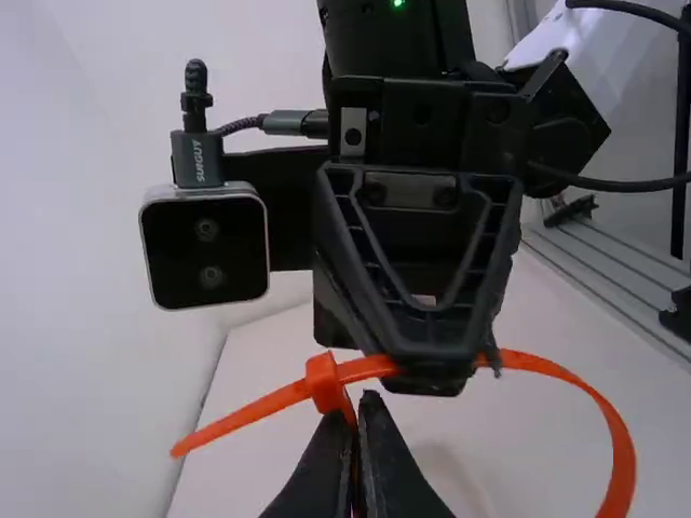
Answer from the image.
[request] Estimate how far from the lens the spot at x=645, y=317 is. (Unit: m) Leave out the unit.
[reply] 0.548
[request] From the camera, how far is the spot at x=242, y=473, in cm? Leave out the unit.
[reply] 57.5
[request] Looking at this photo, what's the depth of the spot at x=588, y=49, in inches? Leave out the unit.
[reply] 9.0
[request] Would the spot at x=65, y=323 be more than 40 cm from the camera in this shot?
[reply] yes
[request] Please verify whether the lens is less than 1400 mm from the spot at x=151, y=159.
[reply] yes
